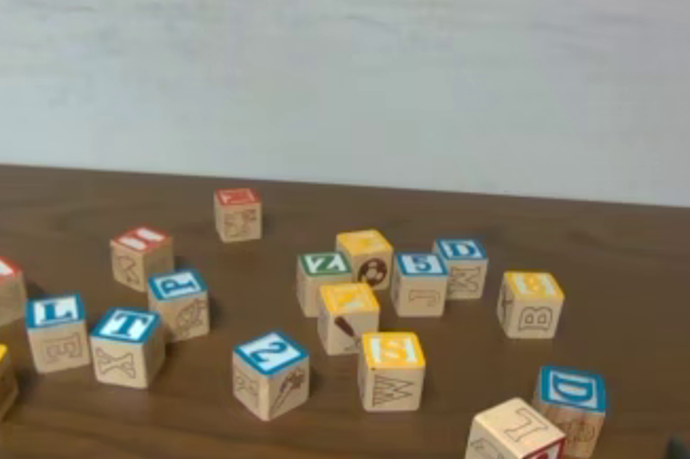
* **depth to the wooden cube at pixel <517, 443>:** 30.3 cm
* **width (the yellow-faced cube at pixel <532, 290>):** 3.7 cm
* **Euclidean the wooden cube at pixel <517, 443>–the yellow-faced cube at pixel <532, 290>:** 13.1 cm
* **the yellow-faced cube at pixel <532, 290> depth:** 40.8 cm
